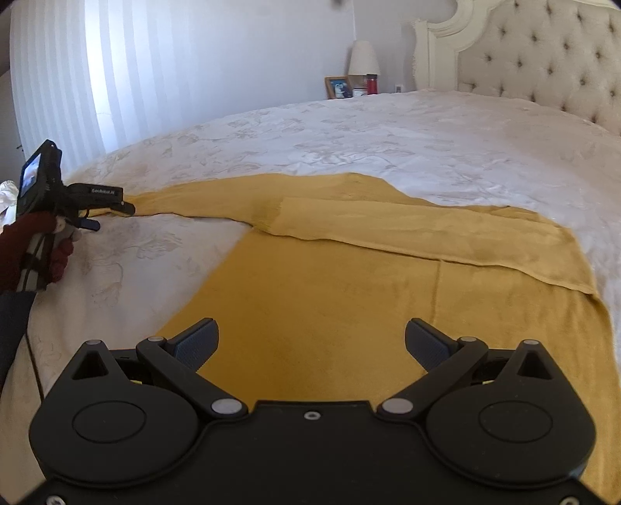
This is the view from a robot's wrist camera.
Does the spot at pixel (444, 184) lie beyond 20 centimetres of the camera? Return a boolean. true
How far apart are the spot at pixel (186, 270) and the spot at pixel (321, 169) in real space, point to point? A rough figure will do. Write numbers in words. twenty-eight centimetres
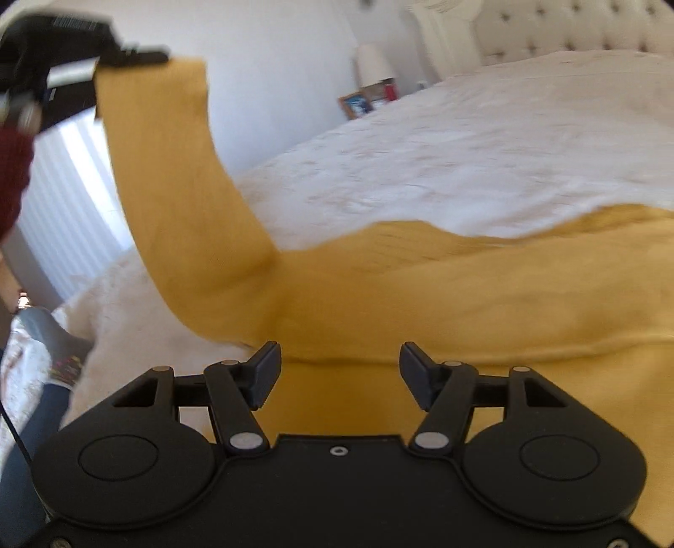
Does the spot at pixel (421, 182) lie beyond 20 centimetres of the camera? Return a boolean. true
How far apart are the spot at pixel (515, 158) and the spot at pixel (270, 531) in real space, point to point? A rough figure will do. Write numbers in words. forty-seven centimetres
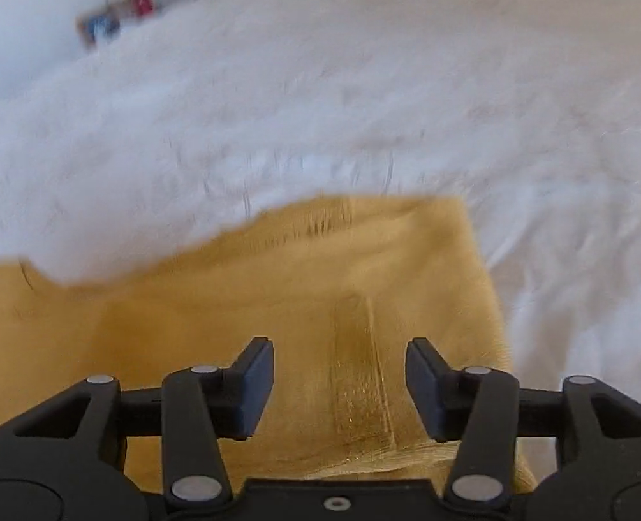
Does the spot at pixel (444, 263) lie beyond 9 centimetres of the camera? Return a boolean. true
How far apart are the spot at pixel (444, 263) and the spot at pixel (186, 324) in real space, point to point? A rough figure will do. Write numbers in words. twelve centimetres
